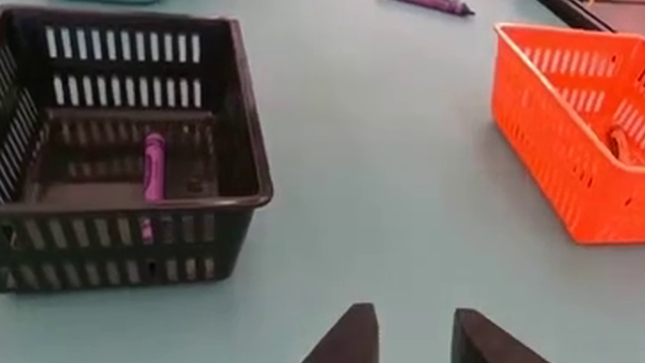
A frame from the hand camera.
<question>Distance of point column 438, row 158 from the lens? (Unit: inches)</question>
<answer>12.9 inches, roughly.</answer>
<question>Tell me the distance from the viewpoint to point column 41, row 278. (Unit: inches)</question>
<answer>Around 8.3 inches.</answer>
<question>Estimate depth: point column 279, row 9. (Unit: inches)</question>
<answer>It's about 18.6 inches away.</answer>
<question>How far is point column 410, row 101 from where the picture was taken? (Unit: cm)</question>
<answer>The depth is 37.9 centimeters.</answer>
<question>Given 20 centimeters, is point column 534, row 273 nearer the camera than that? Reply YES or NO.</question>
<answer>NO</answer>
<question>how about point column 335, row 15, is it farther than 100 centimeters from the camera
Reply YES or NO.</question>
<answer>NO</answer>
